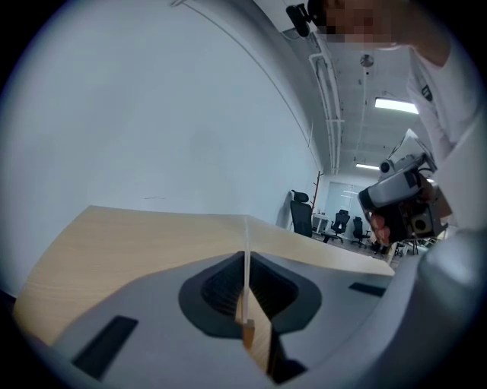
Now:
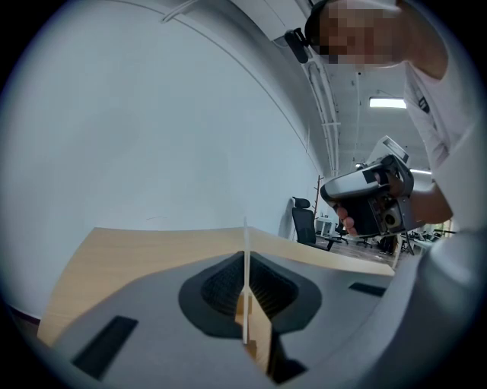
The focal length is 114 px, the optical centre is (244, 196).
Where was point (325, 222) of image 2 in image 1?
[321, 219]
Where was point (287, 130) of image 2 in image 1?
[290, 122]
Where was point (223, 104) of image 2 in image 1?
[228, 89]
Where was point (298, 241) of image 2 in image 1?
[295, 232]
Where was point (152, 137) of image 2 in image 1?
[154, 116]
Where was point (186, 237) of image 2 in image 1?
[183, 219]
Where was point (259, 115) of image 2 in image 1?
[264, 104]
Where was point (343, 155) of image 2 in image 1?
[344, 154]
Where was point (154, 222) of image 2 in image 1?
[151, 203]
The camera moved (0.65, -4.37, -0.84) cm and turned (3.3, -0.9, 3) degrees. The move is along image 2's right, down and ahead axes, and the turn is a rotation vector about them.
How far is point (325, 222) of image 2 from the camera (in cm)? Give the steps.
Match in image 1: (321, 219)
Lens distortion: too large to triangulate
Depth ~ 374.4 cm
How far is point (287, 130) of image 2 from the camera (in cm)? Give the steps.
Match in image 1: (290, 122)
Lens distortion: too large to triangulate
Depth ~ 129.2 cm
